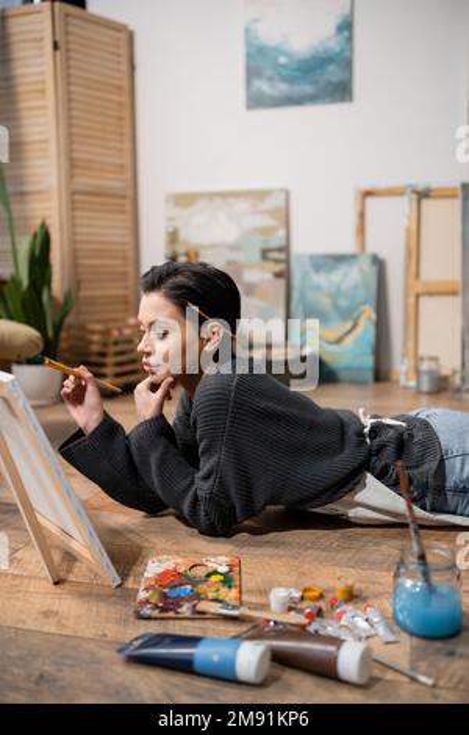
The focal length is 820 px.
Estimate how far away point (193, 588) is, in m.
1.439
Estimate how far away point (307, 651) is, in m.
1.133
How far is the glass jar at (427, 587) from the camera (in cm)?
123.3
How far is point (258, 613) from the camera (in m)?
1.316
